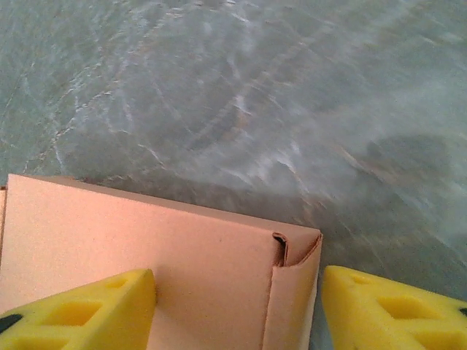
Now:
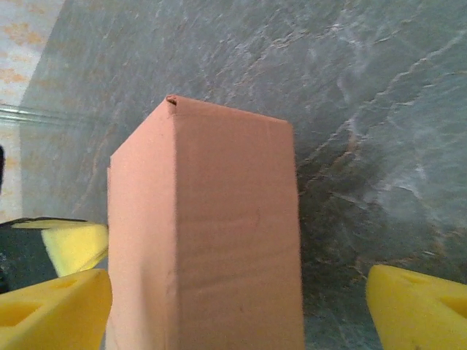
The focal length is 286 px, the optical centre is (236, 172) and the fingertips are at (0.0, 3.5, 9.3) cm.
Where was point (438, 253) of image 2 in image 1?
[305, 220]
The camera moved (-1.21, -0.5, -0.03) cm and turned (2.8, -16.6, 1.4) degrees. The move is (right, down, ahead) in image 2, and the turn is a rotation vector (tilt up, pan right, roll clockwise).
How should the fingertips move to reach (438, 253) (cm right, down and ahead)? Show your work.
Match in image 1: (305, 220)
Lens distortion: small
With the camera's turn undone = (305, 220) rotated by (-2.8, 16.6, -1.4) degrees = (405, 239)
Disparity in x = 405 - 438 = -33 px
Pixels from centre = 405 - 236 = 169 px
Depth = (focal length × move right - pixels from centre × move ahead) / disparity = (286 × (-1.21) - 169 × (-0.03)) / (-33) = (-346.06 - (-5.07)) / (-33) = -340.99 / (-33) = 10.3 cm
Right of the camera = (x - centre x) × depth / focal length = (438 - 236) × 10.3 / 286 = 7.3 cm
Down from the camera = (y - centre y) × depth / focal length = (253 - 172) × 10.3 / 286 = 2.9 cm
From the fingertips = (right, down, depth) - fingertips = (7.3, 2.9, 10.3) - (0.0, 3.5, 9.3) = (7.3, -0.6, 1.0) cm
Between the fingers? no
